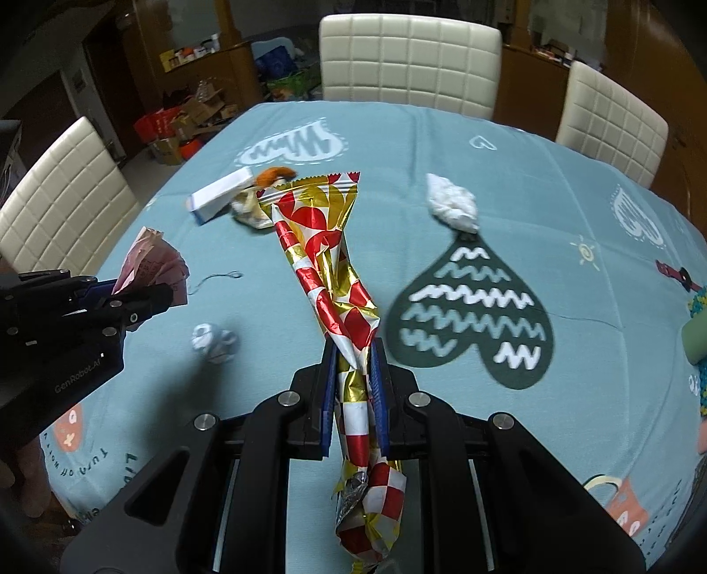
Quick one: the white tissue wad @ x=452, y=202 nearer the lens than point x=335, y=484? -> no
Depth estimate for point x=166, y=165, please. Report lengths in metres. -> I'd estimate 1.969 m.
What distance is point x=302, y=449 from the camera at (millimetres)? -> Approximately 61 mm.
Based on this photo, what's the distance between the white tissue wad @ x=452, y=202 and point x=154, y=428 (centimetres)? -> Straight line: 33.5 cm.
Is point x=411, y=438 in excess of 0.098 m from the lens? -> no
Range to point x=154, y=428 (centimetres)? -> Maybe 15.8 cm.
